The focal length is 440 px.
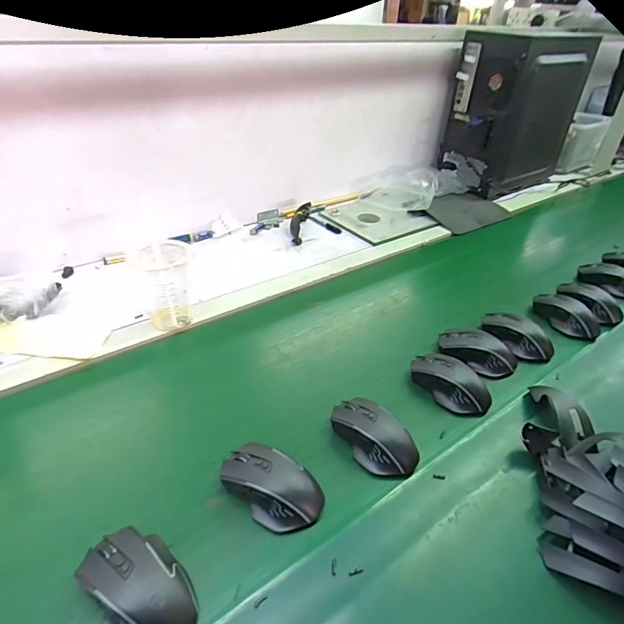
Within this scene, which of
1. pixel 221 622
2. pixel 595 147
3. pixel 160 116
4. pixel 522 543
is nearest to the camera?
pixel 221 622

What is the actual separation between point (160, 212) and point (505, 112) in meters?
0.872

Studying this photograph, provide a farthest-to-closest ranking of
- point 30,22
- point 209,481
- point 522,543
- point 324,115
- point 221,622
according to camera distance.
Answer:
point 324,115, point 30,22, point 209,481, point 522,543, point 221,622

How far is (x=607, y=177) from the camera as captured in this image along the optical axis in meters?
1.445

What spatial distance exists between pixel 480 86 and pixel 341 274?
0.658 m

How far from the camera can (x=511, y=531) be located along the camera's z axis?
18.01 inches

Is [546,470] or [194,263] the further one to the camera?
[194,263]

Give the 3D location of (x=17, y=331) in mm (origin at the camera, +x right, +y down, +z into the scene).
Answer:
(-450, 30, 667)

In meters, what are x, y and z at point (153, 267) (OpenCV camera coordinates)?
(-0.230, -0.064, 0.633)

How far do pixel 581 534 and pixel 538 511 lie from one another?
55 mm

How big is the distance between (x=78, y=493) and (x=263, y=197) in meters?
0.706

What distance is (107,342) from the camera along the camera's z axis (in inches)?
25.82

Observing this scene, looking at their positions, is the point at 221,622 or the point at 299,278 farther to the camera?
the point at 299,278

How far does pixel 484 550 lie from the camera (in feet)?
1.439

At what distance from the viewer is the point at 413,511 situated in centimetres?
46.8

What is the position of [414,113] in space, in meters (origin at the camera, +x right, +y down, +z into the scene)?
(0.273, -0.528, 1.160)

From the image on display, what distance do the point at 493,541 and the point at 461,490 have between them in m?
0.060

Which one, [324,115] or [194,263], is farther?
[324,115]

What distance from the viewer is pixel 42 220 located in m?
0.769

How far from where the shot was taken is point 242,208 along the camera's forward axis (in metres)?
0.996

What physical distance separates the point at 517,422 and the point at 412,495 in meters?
0.201

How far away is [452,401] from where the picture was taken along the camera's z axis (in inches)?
23.61

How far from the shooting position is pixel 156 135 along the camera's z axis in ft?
2.686
